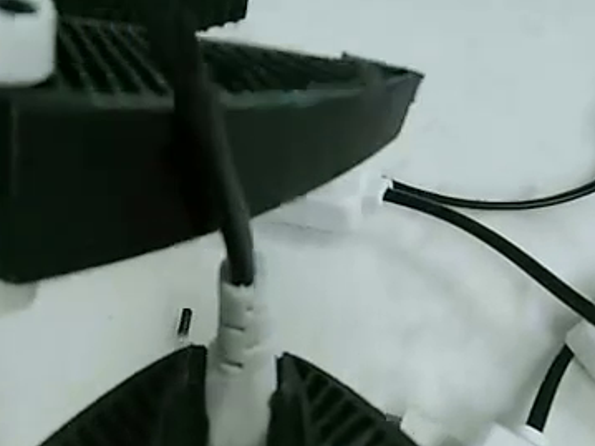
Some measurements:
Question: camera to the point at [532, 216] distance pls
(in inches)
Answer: 10.6 in

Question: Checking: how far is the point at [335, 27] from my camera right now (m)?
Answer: 0.332 m

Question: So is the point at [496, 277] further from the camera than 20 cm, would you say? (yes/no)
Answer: yes

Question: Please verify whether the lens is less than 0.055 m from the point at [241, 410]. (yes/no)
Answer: no

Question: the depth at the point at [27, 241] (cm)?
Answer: 7.9 cm

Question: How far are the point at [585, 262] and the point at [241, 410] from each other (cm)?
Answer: 17.5 cm

